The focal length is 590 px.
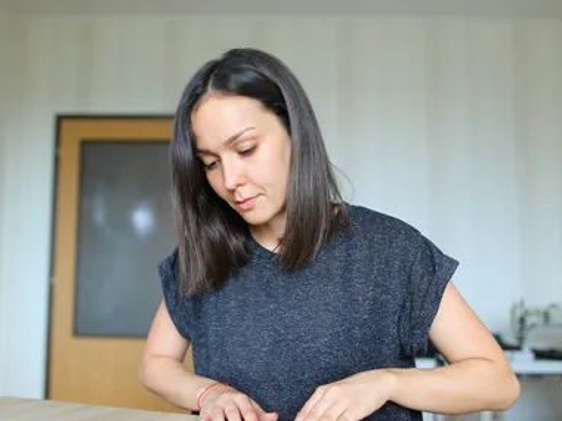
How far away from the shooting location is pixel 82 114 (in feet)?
12.1

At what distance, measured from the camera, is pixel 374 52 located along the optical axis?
3781 millimetres

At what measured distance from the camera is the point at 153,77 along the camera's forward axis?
12.2 ft

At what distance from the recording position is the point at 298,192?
109cm

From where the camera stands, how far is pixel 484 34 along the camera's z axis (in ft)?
12.5

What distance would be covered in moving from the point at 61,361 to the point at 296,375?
282 centimetres

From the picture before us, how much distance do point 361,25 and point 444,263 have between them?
119 inches

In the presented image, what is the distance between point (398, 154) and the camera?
3.69 metres

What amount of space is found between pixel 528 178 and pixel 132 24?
104 inches

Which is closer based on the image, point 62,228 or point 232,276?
point 232,276

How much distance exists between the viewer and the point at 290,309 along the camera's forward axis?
112 centimetres

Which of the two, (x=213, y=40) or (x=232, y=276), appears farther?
(x=213, y=40)

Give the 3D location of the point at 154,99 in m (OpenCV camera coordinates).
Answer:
(-0.80, -0.70, 3.70)

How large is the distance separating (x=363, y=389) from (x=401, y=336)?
0.94 feet

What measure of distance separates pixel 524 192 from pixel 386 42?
1.25 meters

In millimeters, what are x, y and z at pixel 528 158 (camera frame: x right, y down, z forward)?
(1496, -309, 3698)

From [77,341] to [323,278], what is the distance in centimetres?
277

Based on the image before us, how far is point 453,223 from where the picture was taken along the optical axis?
11.9 feet

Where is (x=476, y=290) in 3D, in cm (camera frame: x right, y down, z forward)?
(117, 48, 358)

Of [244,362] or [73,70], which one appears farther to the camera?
[73,70]

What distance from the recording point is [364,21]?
12.5 feet
